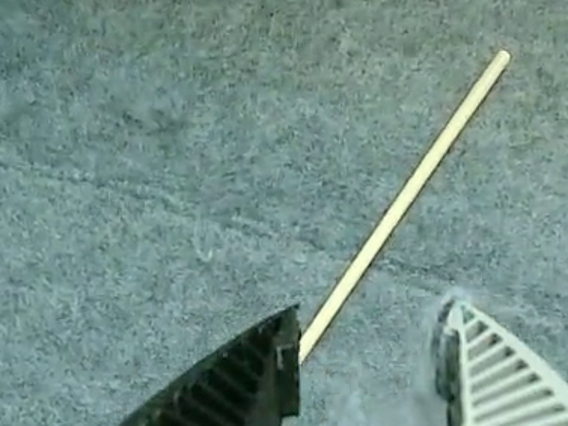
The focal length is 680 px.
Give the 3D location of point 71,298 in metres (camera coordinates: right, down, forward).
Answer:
(-0.085, 0.035, 0.281)

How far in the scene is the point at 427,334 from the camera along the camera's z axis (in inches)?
9.90

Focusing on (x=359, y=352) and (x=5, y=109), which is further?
(x=5, y=109)

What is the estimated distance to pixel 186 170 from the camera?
0.904 feet

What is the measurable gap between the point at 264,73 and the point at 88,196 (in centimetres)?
8.7

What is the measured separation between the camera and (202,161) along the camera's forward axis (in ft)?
0.90

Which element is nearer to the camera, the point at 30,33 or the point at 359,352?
the point at 359,352

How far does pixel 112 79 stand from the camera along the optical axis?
28.5 centimetres

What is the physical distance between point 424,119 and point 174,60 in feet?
0.34

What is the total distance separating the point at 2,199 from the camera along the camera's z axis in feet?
0.96

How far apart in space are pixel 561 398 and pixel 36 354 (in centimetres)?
23.4

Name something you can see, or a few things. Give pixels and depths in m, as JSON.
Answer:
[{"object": "lone chopstick", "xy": [406, 197], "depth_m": 0.252}]

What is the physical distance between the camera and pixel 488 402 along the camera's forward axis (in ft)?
0.32

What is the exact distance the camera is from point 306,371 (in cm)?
26.0

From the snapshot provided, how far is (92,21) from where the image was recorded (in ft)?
0.95

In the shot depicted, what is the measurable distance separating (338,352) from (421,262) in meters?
0.05

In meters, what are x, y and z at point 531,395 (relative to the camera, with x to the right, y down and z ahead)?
(0.037, 0.027, 0.099)
